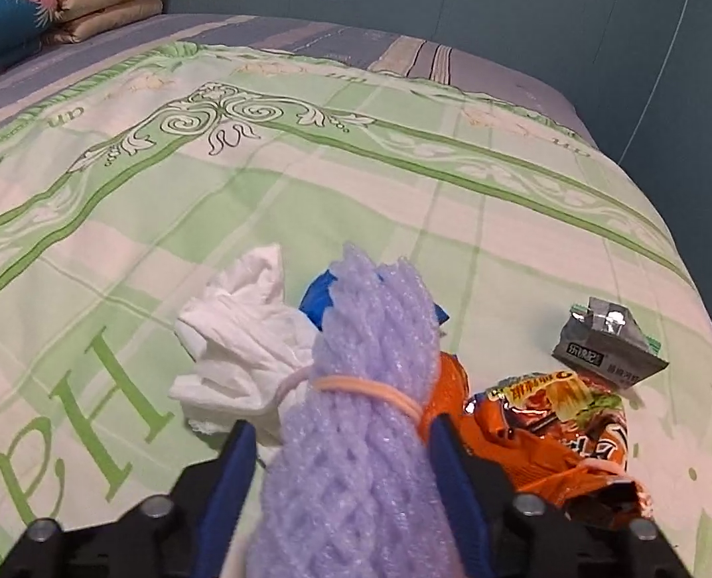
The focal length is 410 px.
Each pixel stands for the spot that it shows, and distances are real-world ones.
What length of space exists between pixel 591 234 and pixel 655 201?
3.446 ft

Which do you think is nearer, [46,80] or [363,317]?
[363,317]

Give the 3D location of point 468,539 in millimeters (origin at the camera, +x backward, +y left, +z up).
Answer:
(-71, -24, -52)

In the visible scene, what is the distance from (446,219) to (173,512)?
30.9 cm

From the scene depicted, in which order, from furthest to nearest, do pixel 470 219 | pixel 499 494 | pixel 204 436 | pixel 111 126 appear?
pixel 111 126
pixel 470 219
pixel 204 436
pixel 499 494

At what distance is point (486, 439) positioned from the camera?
18.2 cm

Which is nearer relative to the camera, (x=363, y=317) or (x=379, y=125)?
(x=363, y=317)

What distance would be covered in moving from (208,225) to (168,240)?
0.033 metres

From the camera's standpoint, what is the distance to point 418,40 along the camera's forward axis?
1.295 metres

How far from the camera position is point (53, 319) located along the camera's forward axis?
0.199 metres

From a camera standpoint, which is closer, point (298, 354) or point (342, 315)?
point (342, 315)

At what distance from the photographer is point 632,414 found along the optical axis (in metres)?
0.208

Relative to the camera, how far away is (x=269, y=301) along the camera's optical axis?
179mm

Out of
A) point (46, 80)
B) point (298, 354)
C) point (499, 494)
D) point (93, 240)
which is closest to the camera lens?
point (499, 494)

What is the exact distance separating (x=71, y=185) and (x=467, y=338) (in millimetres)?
361

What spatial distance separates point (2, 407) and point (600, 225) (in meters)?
0.501

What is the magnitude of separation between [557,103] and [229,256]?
1158mm

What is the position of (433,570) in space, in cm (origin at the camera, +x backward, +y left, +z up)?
(-7.5, -1.8, -6.3)

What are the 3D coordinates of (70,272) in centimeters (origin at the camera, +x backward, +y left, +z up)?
(-23.0, 19.4, 1.6)

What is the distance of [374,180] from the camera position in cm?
36.0

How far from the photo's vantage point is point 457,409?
18.0cm

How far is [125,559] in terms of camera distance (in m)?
0.051

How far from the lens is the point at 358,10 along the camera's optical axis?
1.319 m
